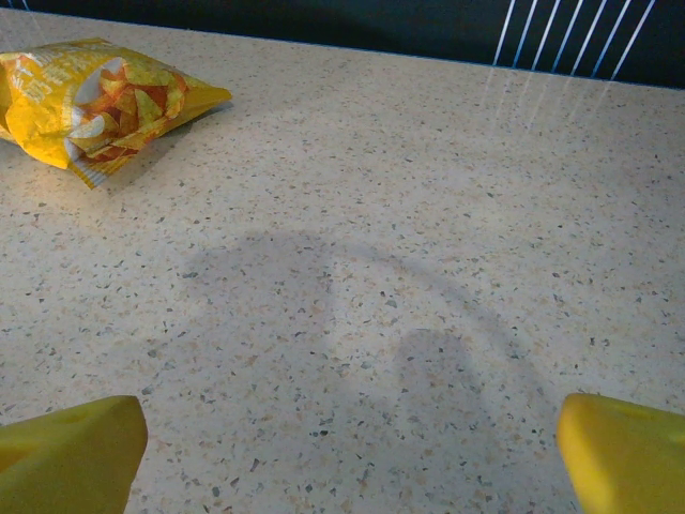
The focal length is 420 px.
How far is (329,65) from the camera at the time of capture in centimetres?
36.7

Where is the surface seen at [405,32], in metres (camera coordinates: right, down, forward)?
(0.059, -0.219, 0.399)

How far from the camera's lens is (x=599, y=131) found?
0.31 meters

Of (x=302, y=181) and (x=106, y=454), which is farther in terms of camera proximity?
(x=302, y=181)

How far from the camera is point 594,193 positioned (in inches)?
10.43

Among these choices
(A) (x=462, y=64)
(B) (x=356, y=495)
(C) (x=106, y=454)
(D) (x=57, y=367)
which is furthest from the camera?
(A) (x=462, y=64)

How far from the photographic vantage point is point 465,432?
6.51 inches

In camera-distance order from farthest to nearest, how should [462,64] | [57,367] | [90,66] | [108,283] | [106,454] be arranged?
[462,64], [90,66], [108,283], [57,367], [106,454]

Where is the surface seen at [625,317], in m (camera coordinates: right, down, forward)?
(0.139, 0.028, 0.204)

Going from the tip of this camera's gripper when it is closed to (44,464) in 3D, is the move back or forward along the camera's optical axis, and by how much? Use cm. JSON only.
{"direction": "back", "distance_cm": 2.8}

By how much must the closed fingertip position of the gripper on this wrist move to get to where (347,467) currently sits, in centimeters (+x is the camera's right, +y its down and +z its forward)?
(0.0, 4.2, 6.2)

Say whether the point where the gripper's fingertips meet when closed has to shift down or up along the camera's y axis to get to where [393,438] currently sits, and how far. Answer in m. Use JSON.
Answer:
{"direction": "down", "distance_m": 0.034}

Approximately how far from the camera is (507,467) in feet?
0.52

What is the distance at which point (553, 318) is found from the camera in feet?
0.66

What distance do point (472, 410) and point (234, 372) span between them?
0.10 meters

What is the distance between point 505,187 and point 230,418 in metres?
0.21

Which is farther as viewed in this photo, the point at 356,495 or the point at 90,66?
the point at 90,66

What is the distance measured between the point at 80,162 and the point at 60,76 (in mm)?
63

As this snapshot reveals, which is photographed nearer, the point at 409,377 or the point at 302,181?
the point at 409,377

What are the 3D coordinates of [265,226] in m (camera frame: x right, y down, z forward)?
(-0.044, -0.020, 0.235)

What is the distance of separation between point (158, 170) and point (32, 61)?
86mm

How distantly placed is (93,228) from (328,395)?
0.527ft

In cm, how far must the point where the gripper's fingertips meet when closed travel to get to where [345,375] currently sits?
8.8

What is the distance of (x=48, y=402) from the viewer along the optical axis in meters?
0.17

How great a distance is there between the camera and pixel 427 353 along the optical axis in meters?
0.19

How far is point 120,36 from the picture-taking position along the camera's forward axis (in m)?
0.39

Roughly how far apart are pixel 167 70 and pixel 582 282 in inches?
11.06
